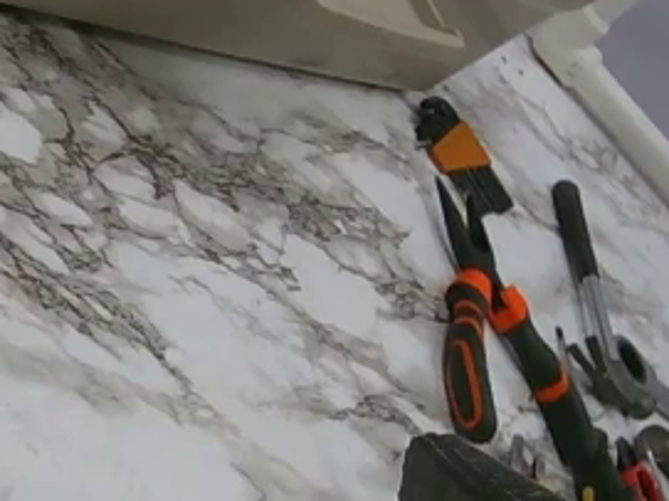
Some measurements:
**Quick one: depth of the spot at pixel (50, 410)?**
I'd estimate 28.5 cm.

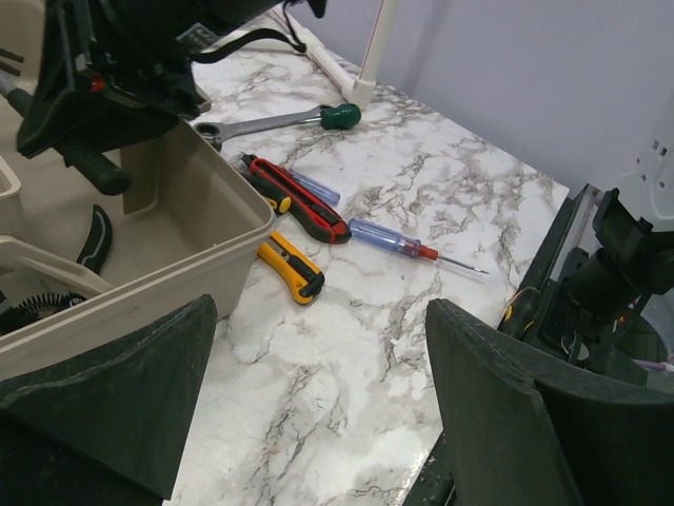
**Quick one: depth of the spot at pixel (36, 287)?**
I'd estimate 30.7 cm.

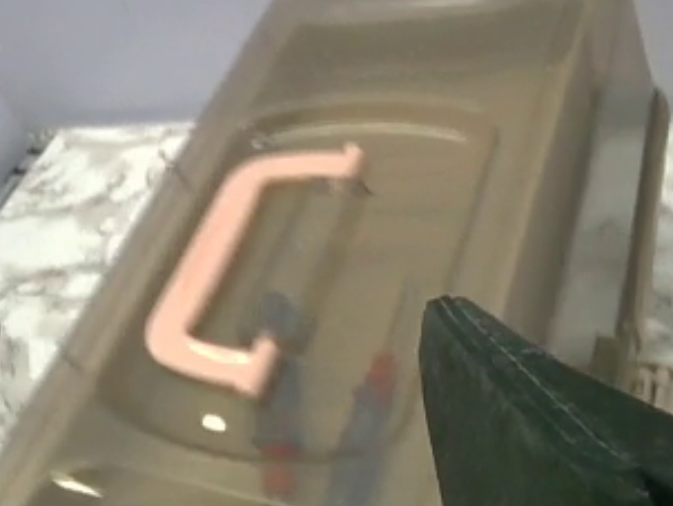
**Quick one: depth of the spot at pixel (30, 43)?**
I'd estimate 80.6 cm.

